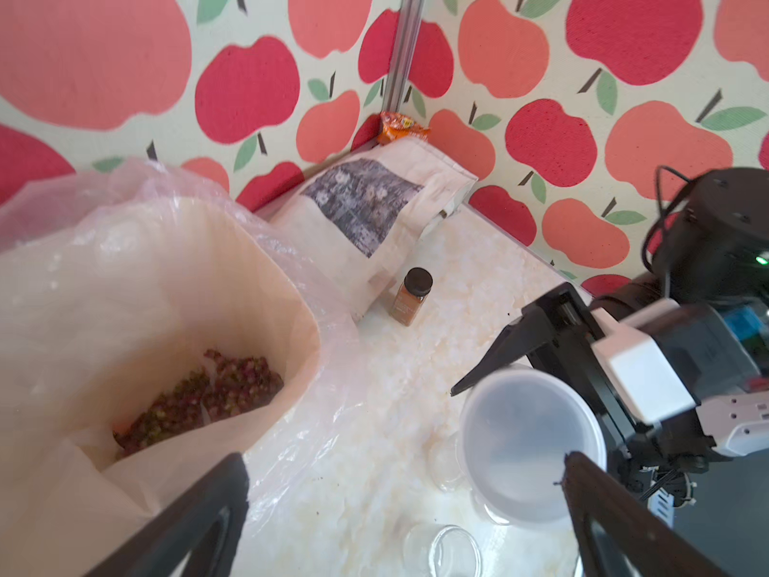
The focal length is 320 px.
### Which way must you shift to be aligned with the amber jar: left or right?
The answer is right.

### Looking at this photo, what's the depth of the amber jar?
Roughly 491 millimetres from the viewpoint.

